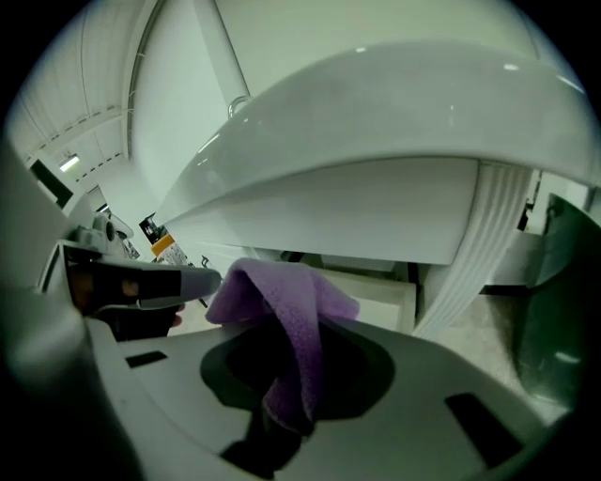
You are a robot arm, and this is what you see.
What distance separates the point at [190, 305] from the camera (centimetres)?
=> ~110 centimetres
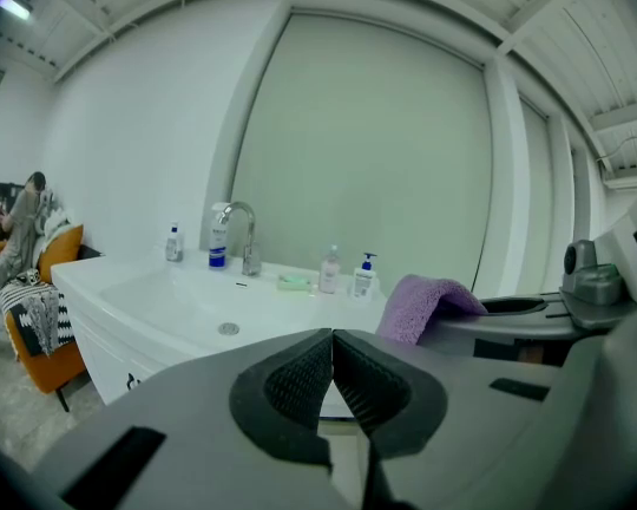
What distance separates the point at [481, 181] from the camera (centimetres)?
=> ~83 centimetres
